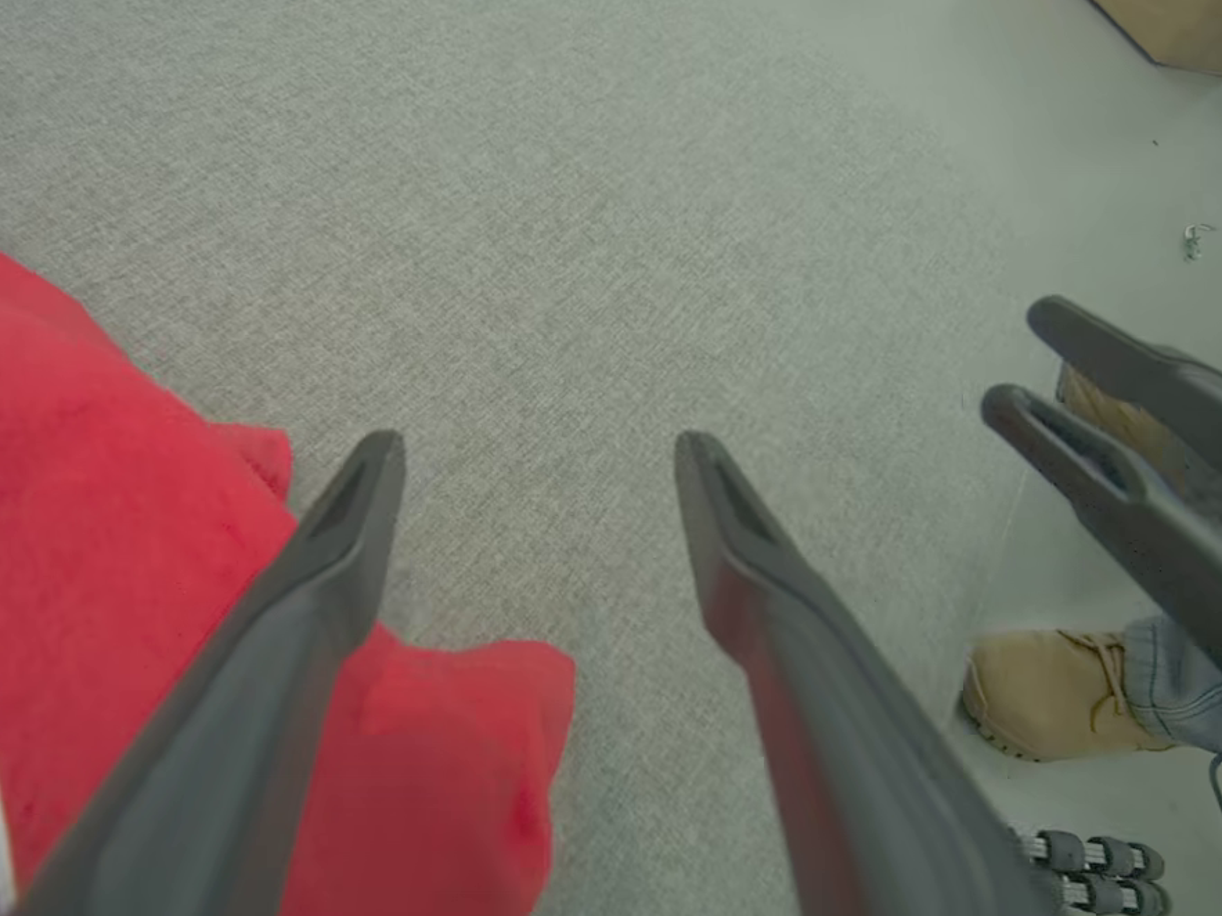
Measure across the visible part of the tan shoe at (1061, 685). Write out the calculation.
True size ≈ 10.5 cm
Opposite edges: (1056, 631), (1069, 757)
Apparent size = √((1069 - 1056)² + (757 - 631)²) = 127 px
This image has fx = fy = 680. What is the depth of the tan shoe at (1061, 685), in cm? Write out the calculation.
Distance from the camera = focal length · true size / apparent size = 680 · 10.5 / 127 = 56.2 cm
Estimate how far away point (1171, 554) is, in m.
0.12
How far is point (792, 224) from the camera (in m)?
0.29
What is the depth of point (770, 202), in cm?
28.9
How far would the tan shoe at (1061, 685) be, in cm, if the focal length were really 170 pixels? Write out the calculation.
Distance from the camera = focal length · true size / apparent size = 170 · 10.5 / 127 = 14.1 cm
